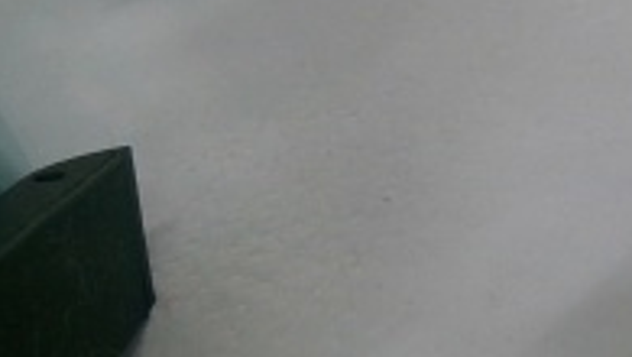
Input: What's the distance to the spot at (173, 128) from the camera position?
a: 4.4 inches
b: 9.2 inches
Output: a
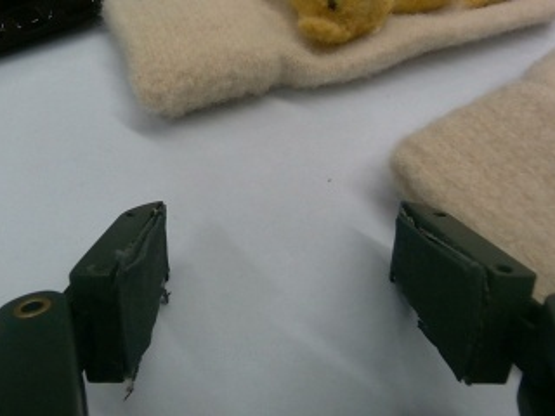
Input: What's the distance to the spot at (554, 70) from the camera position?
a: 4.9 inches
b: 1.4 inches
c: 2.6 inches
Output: a
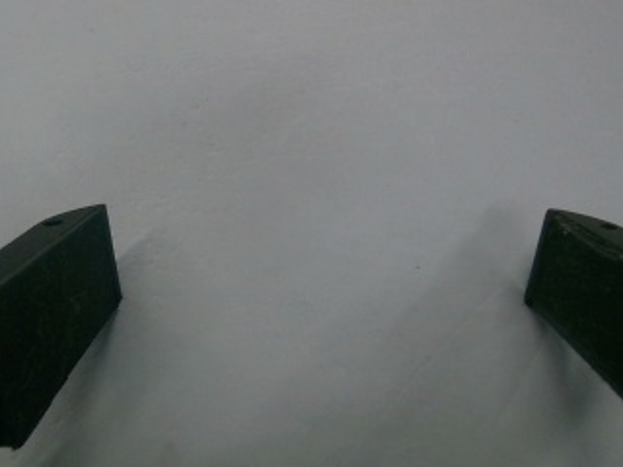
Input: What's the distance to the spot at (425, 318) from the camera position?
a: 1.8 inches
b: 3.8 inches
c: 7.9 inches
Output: b
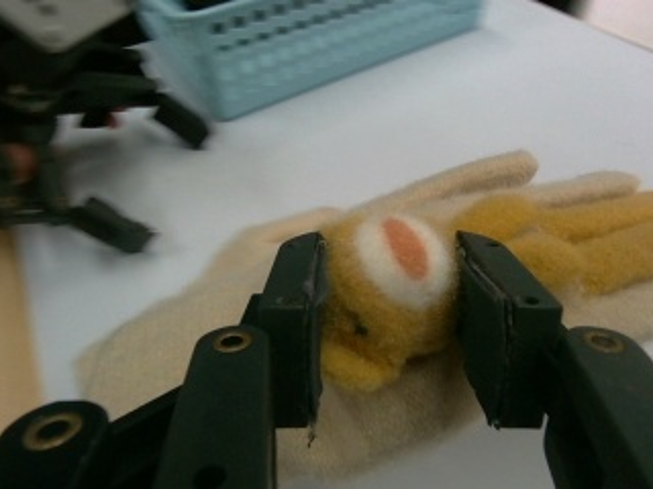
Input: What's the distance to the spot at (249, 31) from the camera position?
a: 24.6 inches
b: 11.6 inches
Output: b
